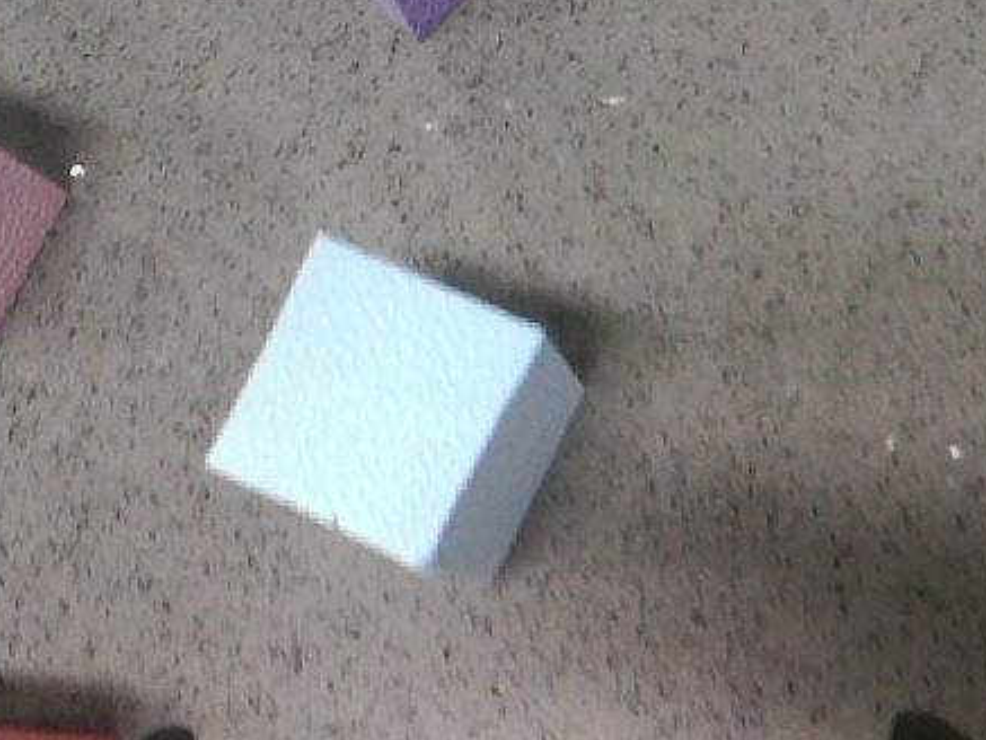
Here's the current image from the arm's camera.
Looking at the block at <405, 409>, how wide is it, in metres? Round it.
Best guess: 0.08 metres.
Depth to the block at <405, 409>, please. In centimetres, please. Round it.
Looks like 24 centimetres.
